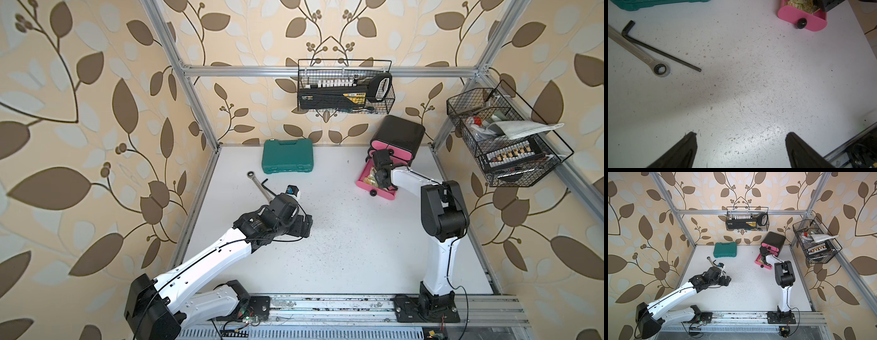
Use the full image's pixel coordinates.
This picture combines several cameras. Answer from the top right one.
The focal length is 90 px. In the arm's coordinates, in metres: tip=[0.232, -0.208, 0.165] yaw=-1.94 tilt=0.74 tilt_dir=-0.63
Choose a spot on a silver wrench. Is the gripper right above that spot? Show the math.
Silver wrench: pixel (651, 62)
Where the gripper would land: (728, 119)
Error right in the image ≈ -0.185 m
Error up in the image ≈ 0.124 m
Image right, in the arm's axes = (cos(yaw), sin(yaw)) = (cos(-1.94), sin(-1.94)) = (-0.361, -0.933)
Image up, in the arm's axes = (-sin(yaw), cos(yaw)) = (0.933, -0.361)
Move = error right × image right + error up × image up = -0.185 × (-0.361, -0.933) + 0.124 × (0.933, -0.361) = (0.182, 0.128) m
Goal = tip + move = (0.232, -0.208) + (0.182, 0.128) = (0.414, -0.080) m
Distance to move = √(0.182² + 0.128²) = 0.223 m
Lined up (within 0.02 m)? 0.223 ≥ 0.02, so no
